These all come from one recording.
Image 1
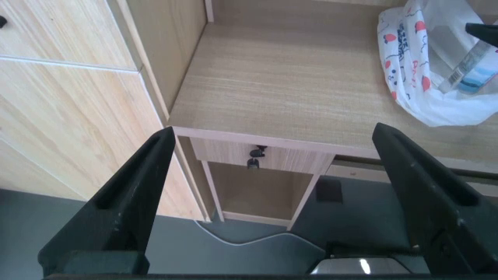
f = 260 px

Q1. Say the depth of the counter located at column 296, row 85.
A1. Maybe 51.2 centimetres.

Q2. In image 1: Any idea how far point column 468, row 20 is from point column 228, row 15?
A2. About 50.4 centimetres, straight-line.

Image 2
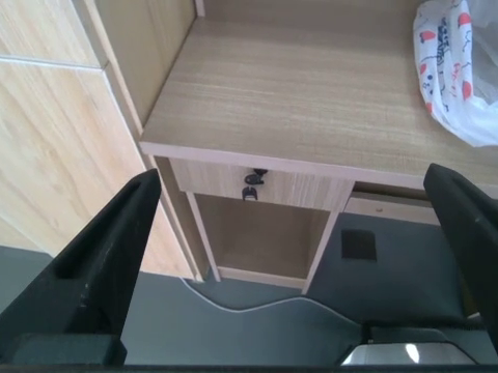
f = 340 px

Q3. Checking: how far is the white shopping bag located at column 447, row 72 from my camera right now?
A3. About 48.1 centimetres.

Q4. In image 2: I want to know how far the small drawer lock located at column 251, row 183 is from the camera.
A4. Estimated at 50.9 centimetres.

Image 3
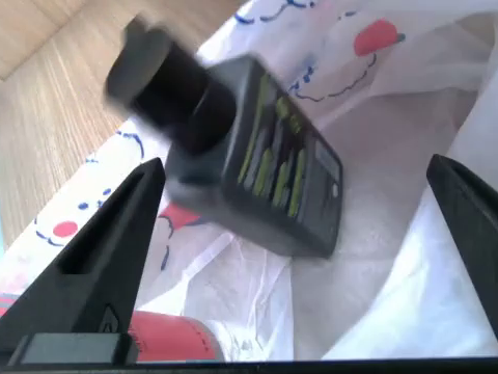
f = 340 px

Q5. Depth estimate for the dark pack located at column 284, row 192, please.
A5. Close to 14.0 centimetres.

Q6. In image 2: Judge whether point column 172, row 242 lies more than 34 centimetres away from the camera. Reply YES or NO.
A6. YES

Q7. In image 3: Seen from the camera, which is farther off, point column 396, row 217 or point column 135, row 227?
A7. Point column 396, row 217 is further.

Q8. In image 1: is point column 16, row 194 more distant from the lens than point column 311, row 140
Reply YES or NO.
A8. YES

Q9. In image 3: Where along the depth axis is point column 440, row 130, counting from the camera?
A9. Close to 18.1 centimetres.

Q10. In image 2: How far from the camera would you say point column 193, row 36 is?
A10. Approximately 62.4 centimetres.

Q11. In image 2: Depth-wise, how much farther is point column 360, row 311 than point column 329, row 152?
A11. Approximately 57.0 centimetres.

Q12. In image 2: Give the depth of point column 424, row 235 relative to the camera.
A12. 117.6 centimetres, roughly.

